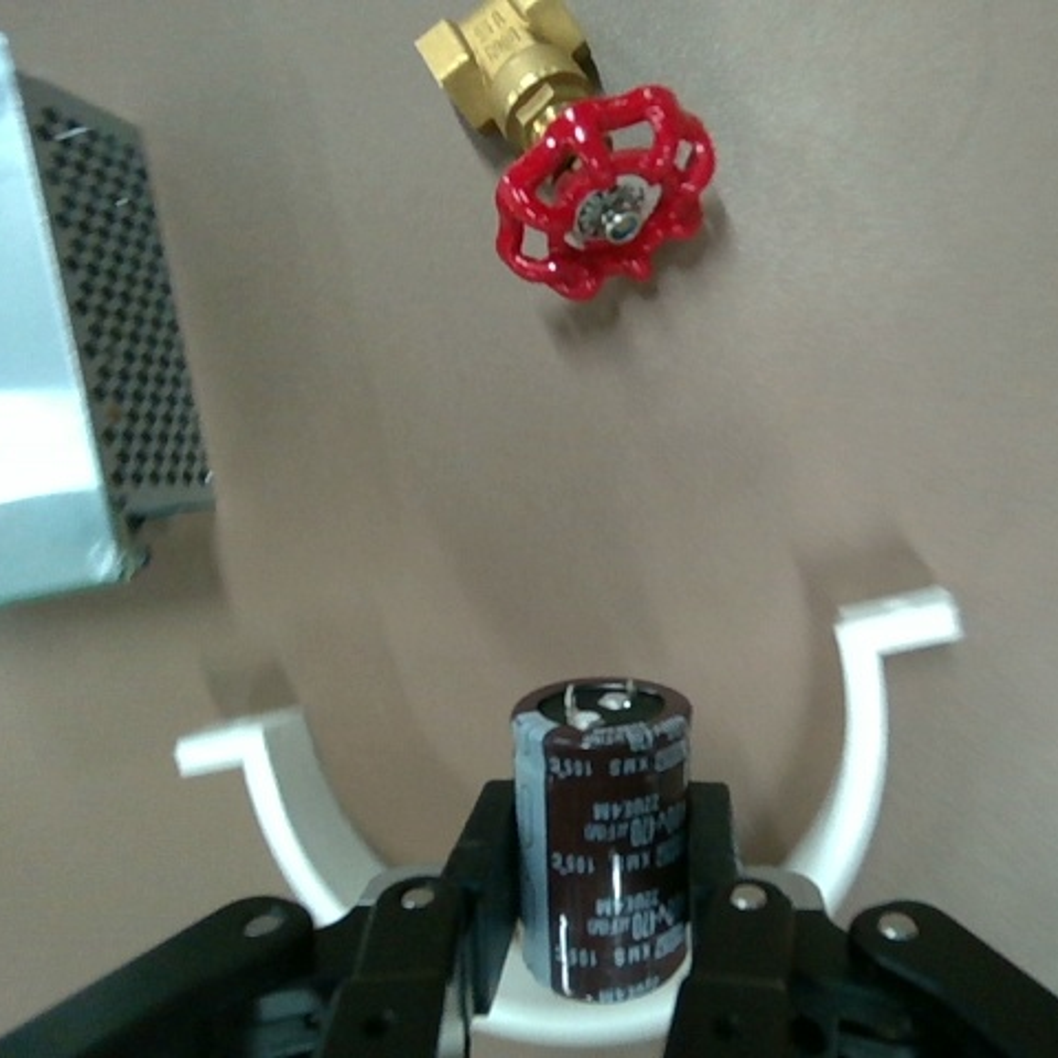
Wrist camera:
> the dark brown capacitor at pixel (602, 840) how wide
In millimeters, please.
28 millimeters
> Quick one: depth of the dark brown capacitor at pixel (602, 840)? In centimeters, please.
13.4 centimeters
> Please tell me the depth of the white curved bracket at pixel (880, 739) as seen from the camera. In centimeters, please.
18.8 centimeters
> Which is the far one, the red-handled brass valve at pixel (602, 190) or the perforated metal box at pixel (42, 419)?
The perforated metal box
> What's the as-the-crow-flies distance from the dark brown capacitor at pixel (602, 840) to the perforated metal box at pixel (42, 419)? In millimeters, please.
172 millimeters
